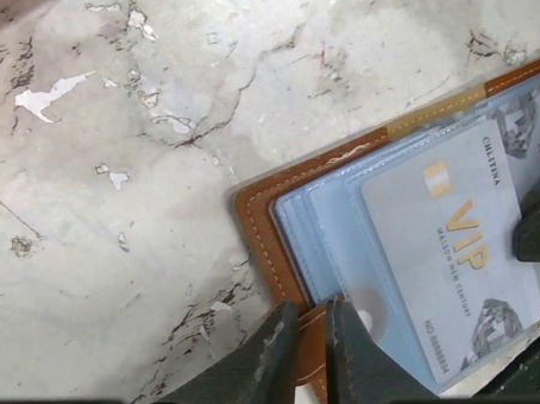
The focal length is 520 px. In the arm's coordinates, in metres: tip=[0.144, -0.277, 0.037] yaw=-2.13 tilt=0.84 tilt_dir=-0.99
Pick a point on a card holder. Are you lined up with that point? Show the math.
Card holder: pixel (256, 196)
Going straight down, the gripper lands at: (285, 294)
Gap right in the picture: about -0.010 m
Gap up in the picture: about 0.033 m
Picture right, in the arm's axes = (cos(yaw), sin(yaw)) = (cos(-2.13), sin(-2.13)) = (-0.531, -0.848)
Picture up, in the arm's axes = (-sin(yaw), cos(yaw)) = (0.848, -0.531)
Move = gap right * picture right + gap up * picture up = -0.010 * (-0.531, -0.848) + 0.033 * (0.848, -0.531) = (0.033, -0.009) m
New position = tip + move = (0.144, -0.277) + (0.033, -0.009) = (0.177, -0.286) m
Distance to move = sqrt(0.033^2 + (-0.009)^2) = 0.034 m
Lined up (within 0.02 m)? 0.034 >= 0.02, so no
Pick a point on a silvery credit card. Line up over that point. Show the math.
Silvery credit card: pixel (441, 199)
Going straight down, the gripper lands at: (285, 294)
Gap right in the picture: about 0.055 m
Gap up in the picture: about 0.031 m
Picture right, in the arm's axes = (cos(yaw), sin(yaw)) = (cos(-2.13), sin(-2.13)) = (-0.531, -0.848)
Picture up, in the arm's axes = (-sin(yaw), cos(yaw)) = (0.848, -0.531)
Move = gap right * picture right + gap up * picture up = 0.055 * (-0.531, -0.848) + 0.031 * (0.848, -0.531) = (-0.003, -0.063) m
New position = tip + move = (0.144, -0.277) + (-0.003, -0.063) = (0.141, -0.340) m
Distance to move = sqrt((-0.003)^2 + (-0.063)^2) = 0.063 m
Lined up before moving (within 0.02 m)? 0.063 >= 0.02, so no
